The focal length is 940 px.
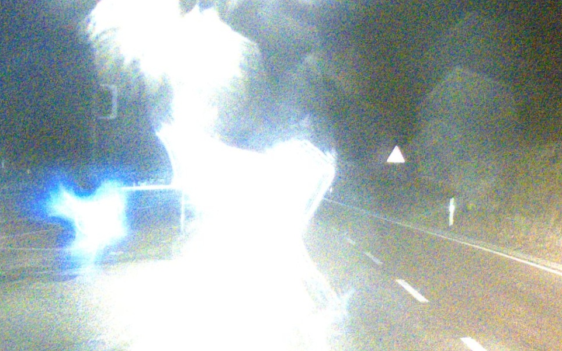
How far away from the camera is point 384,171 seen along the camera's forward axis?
45133 mm

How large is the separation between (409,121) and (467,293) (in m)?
32.0

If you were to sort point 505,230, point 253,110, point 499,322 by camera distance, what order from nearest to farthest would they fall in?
1. point 499,322
2. point 505,230
3. point 253,110

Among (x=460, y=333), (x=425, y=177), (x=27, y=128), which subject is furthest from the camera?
(x=425, y=177)

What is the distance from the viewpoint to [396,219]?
44975 mm

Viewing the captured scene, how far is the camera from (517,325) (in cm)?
1037

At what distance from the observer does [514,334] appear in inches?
385

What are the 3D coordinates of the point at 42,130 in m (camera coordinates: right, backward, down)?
(-4.60, -18.68, -0.83)

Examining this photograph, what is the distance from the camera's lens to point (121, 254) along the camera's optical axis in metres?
19.1

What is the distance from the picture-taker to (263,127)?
27.2 metres

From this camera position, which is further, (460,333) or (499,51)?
(499,51)

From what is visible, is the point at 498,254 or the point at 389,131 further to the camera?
the point at 389,131

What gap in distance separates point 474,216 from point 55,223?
15876mm

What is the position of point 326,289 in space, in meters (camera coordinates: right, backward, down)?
(0.68, -14.21, 1.64)

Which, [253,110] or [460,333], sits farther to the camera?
[253,110]

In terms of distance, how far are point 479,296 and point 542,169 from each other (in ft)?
34.7

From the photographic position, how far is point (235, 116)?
1063 inches

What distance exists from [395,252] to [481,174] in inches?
604

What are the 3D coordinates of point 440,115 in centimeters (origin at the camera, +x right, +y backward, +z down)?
(867, -5082, -309)

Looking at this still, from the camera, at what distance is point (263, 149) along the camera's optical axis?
27.0 meters

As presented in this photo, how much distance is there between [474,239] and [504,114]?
17089 mm

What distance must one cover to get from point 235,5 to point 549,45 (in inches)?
469

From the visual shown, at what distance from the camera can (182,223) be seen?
88.2ft
